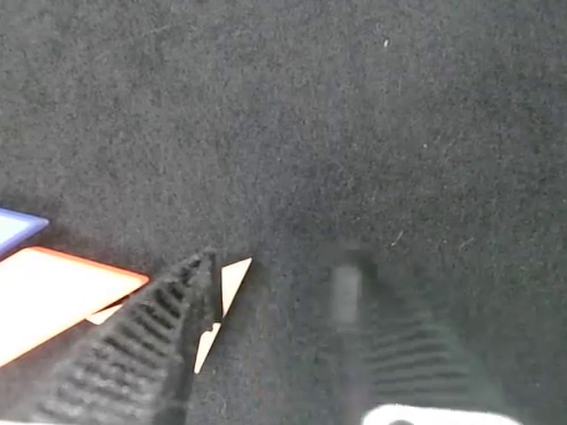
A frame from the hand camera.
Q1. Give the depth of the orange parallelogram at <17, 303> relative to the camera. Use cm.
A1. 14.4 cm.

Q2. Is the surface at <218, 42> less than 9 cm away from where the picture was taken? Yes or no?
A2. No.

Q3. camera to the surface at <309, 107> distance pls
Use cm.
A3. 15.0 cm.

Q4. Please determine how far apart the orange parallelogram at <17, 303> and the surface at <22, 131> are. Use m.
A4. 0.050 m.

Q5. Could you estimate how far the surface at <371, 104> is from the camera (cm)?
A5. 15.0 cm.

